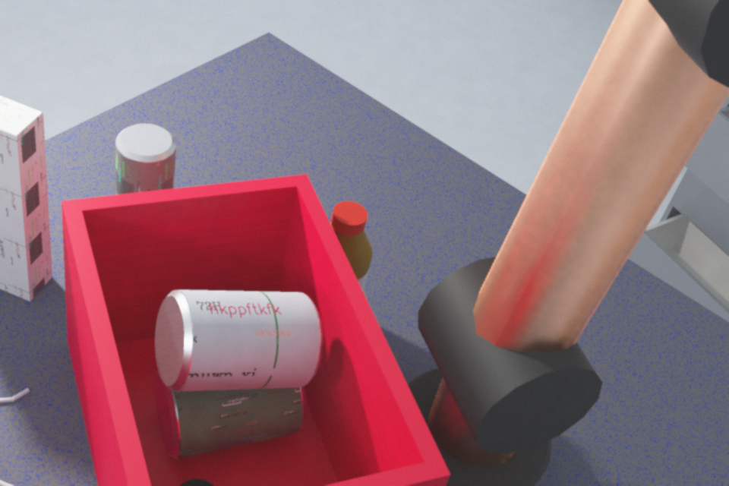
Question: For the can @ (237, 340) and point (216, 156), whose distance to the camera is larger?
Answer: Point (216, 156).

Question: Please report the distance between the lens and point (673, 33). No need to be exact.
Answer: About 546mm.

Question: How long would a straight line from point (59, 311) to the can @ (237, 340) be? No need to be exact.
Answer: About 262mm.

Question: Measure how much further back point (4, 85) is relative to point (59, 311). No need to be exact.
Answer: About 1571mm.

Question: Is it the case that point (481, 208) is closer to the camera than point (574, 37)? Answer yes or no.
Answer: Yes.

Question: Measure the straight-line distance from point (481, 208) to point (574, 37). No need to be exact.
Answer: About 2190mm.

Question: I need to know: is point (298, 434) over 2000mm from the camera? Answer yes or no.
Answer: No.

